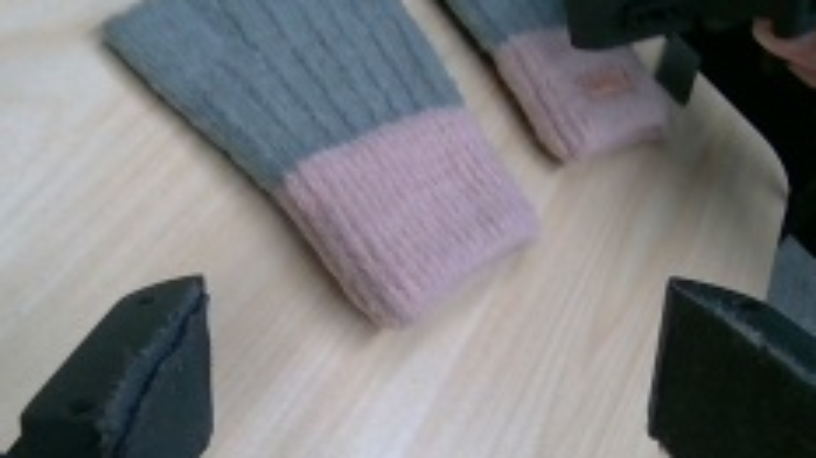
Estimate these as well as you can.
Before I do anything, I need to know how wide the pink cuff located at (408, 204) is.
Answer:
About 5.0 centimeters.
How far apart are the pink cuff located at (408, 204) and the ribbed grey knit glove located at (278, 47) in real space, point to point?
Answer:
The distance is about 6.2 centimeters.
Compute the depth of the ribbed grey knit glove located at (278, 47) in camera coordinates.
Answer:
22.5 centimeters.
